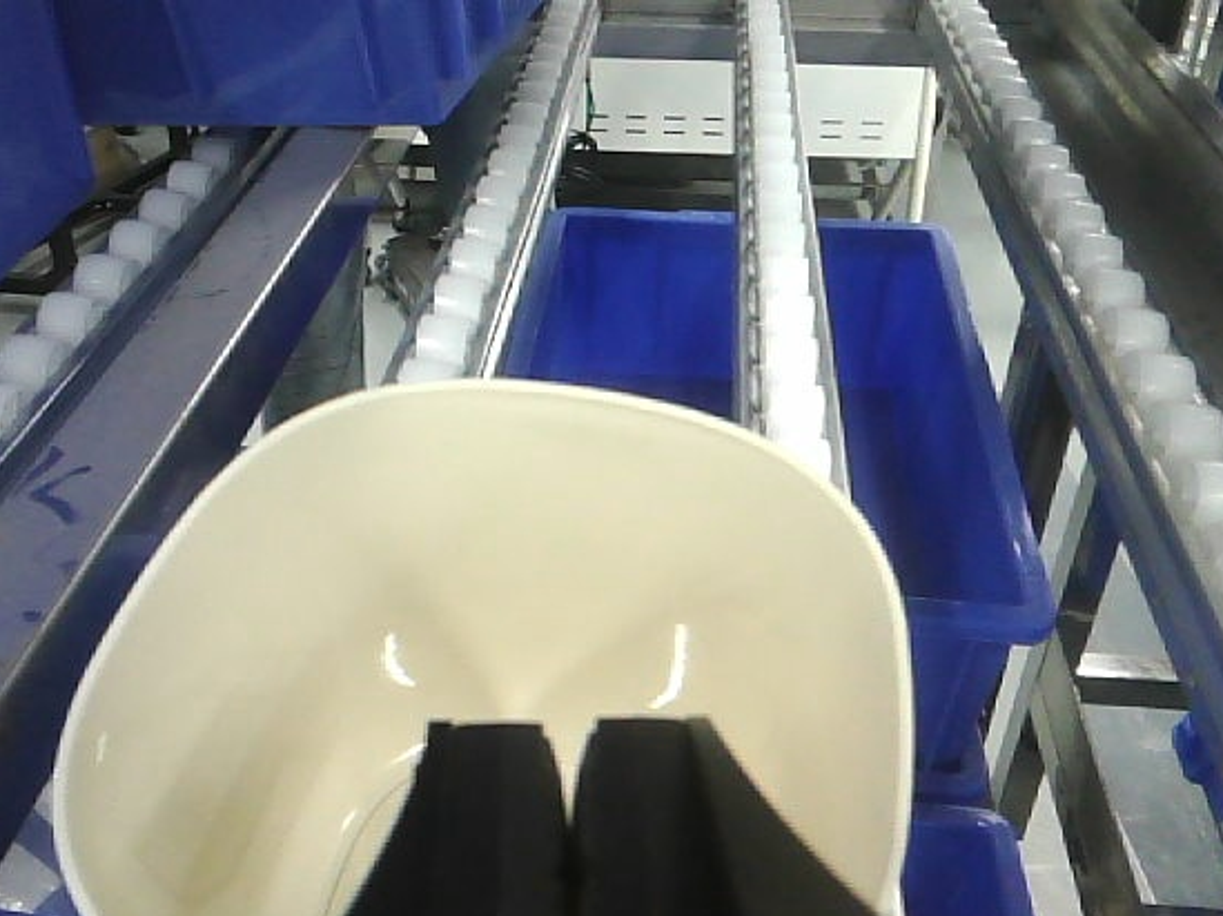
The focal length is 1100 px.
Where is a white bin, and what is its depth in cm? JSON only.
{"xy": [502, 667], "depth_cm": 29.0}
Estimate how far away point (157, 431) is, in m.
0.38
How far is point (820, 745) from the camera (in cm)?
23.5
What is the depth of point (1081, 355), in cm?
50.0
